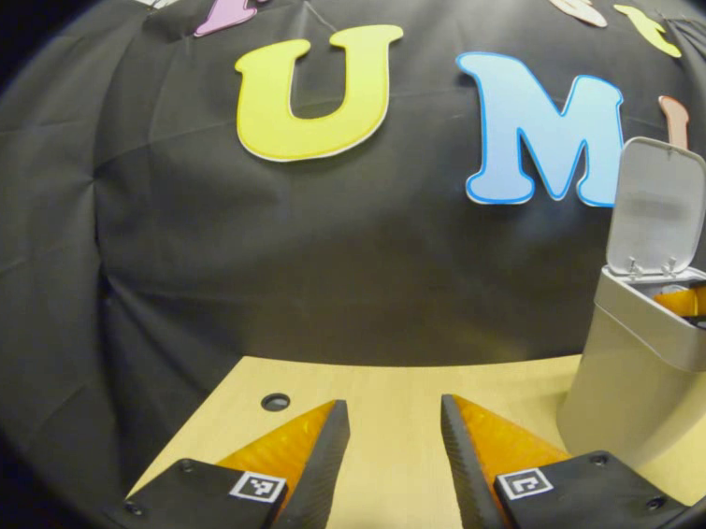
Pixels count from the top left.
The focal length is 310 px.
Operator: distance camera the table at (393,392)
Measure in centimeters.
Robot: Maybe 51.8 centimeters.
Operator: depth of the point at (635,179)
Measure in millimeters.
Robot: Its depth is about 241 millimeters.
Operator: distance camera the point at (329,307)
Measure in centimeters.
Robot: I'd estimate 56.8 centimeters.
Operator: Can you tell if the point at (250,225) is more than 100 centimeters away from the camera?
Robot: No
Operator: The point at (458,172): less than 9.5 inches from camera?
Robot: No
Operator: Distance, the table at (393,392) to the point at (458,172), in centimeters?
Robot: 47.2 centimeters
